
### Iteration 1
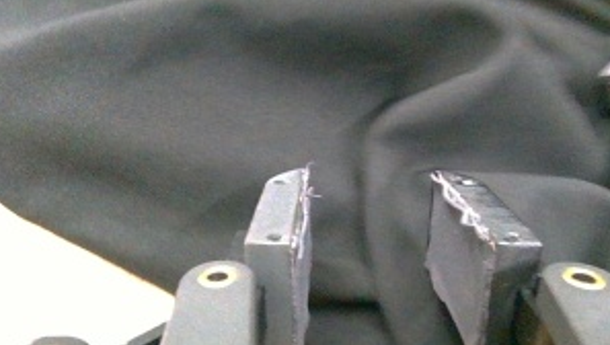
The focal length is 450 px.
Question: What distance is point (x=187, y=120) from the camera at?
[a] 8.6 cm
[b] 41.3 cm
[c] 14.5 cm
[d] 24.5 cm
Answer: c

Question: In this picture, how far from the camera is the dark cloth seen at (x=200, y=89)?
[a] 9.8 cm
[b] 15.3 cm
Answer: b

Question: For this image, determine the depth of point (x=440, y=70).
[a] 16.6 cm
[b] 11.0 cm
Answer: a

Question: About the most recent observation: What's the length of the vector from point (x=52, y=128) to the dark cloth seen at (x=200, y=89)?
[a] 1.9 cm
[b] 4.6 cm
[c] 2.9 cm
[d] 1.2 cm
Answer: b


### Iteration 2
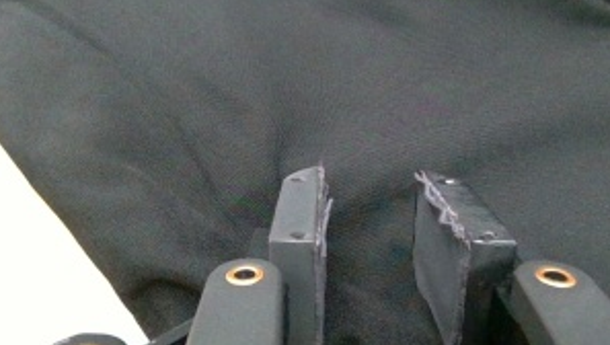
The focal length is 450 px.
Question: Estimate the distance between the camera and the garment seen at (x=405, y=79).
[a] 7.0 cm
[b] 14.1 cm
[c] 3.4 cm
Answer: b


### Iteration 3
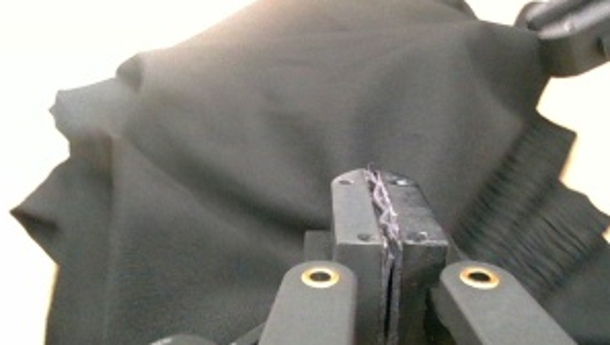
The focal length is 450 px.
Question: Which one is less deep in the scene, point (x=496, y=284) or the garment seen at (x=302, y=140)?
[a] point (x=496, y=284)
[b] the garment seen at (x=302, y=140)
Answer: a

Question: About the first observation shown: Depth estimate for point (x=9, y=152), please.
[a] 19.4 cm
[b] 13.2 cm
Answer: b

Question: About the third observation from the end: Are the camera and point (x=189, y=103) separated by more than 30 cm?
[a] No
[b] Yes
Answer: a

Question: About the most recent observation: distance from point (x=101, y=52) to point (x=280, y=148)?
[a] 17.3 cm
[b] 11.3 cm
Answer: a

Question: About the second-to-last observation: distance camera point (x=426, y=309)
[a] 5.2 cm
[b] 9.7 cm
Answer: b

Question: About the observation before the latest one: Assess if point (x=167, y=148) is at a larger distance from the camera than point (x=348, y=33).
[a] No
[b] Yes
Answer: a

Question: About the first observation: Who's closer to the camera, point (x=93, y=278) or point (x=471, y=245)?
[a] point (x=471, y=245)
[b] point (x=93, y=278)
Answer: a

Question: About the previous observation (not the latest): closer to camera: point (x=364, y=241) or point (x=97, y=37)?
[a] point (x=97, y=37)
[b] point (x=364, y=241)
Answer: b

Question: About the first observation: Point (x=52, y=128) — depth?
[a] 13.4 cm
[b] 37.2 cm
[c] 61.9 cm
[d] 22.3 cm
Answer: a

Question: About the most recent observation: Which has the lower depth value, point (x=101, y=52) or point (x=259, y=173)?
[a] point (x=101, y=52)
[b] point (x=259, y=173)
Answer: b

